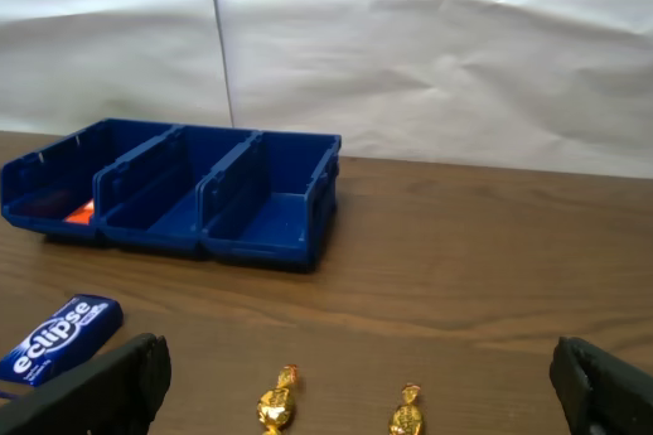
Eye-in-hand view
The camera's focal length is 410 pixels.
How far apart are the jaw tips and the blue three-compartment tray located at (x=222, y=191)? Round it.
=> 32 cm
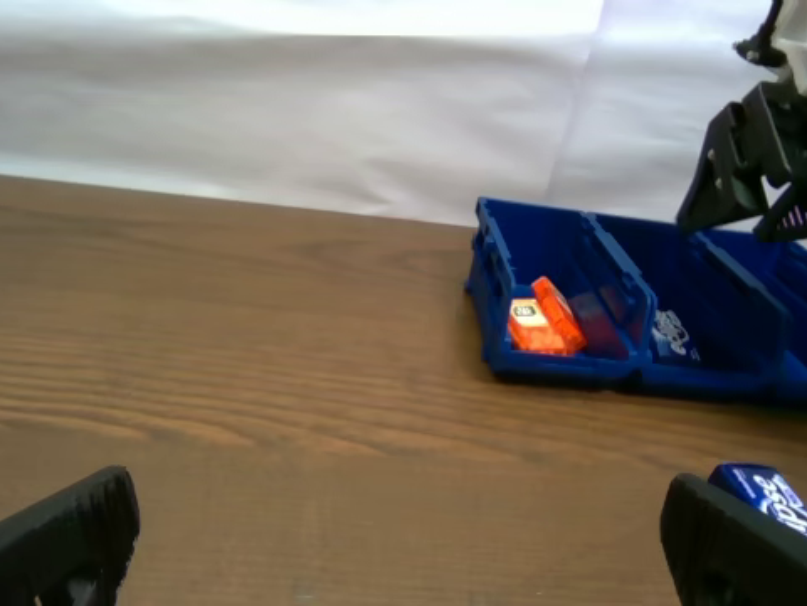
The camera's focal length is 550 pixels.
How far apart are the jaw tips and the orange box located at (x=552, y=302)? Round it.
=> 37 cm
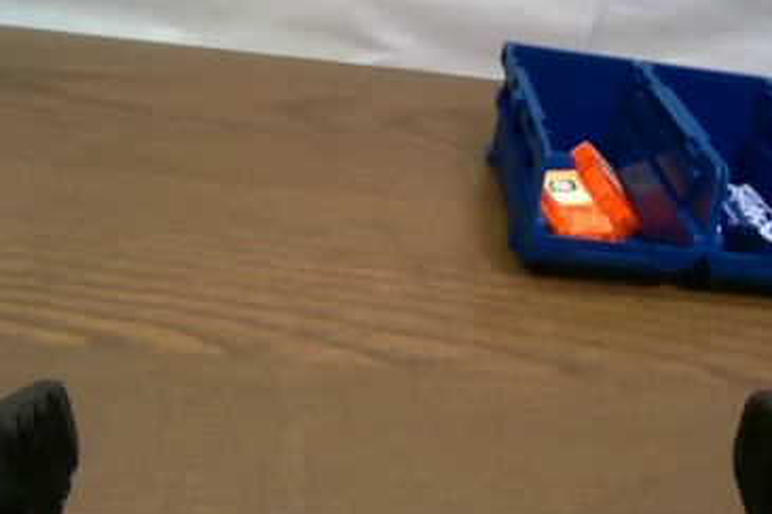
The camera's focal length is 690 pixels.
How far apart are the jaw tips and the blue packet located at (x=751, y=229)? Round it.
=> 37 cm
